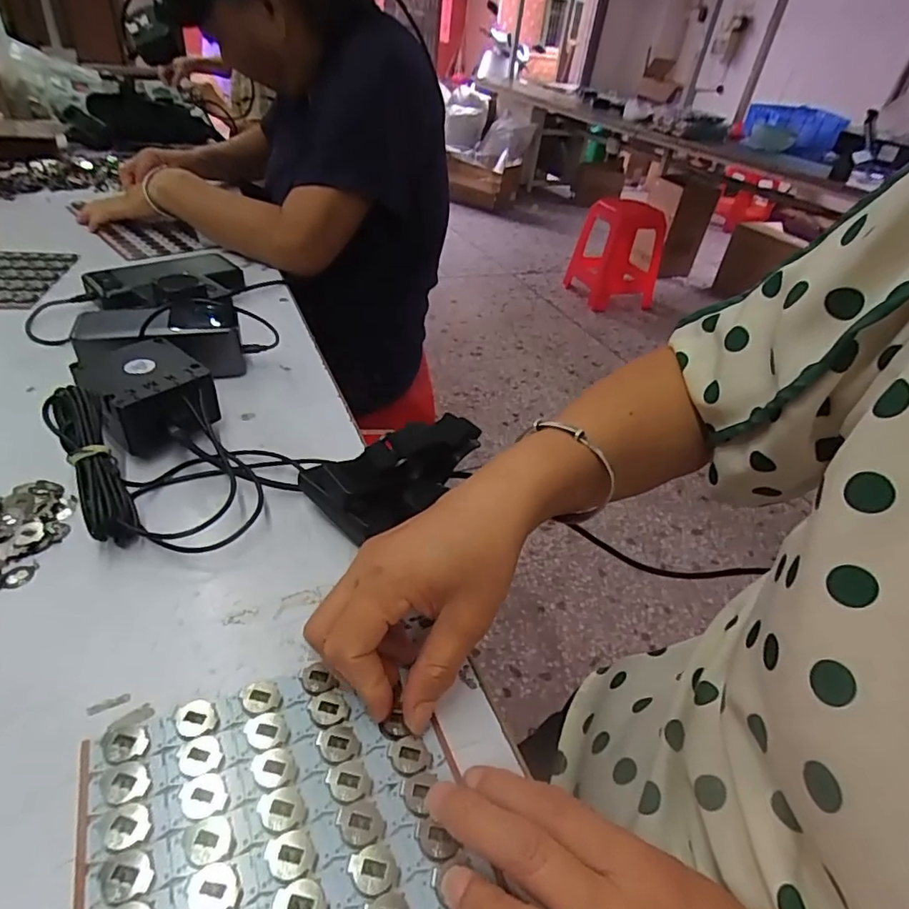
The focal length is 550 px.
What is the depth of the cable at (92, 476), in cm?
35.1
